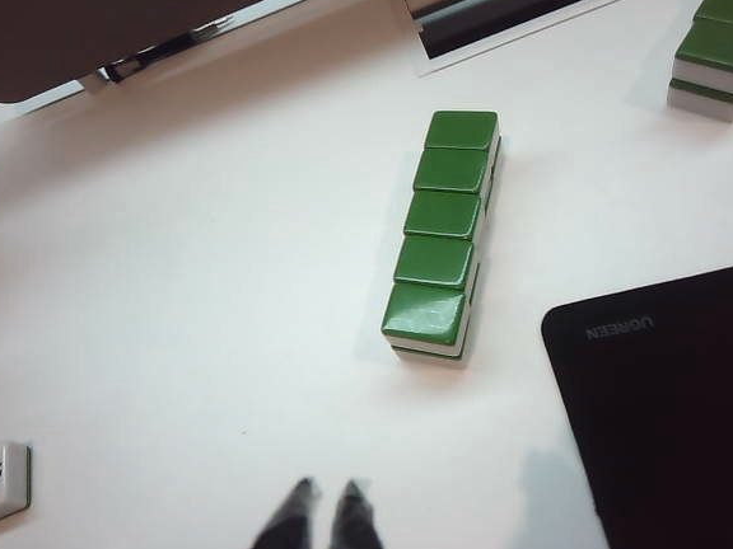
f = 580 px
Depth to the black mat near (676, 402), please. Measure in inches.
11.8 inches
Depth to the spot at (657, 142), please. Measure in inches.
15.0 inches
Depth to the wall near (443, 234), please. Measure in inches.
13.5 inches
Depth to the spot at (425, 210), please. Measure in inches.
14.0 inches
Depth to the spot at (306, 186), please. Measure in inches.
17.9 inches
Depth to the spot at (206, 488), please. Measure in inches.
14.0 inches
